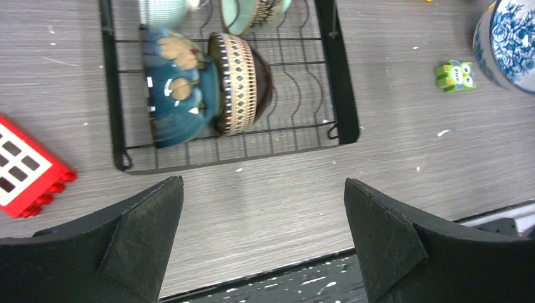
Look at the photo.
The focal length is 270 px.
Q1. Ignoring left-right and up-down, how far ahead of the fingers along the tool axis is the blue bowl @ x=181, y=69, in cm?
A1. 12.0 centimeters

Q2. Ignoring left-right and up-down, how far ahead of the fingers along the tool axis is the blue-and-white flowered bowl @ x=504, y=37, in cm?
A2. 18.5 centimeters

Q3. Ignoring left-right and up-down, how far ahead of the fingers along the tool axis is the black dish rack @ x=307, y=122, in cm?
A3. 21.1 centimeters

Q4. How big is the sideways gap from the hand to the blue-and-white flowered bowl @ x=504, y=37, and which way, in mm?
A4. 244 millimeters to the right

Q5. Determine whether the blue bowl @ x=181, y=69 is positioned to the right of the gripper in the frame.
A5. no

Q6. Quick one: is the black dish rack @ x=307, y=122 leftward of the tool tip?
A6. no

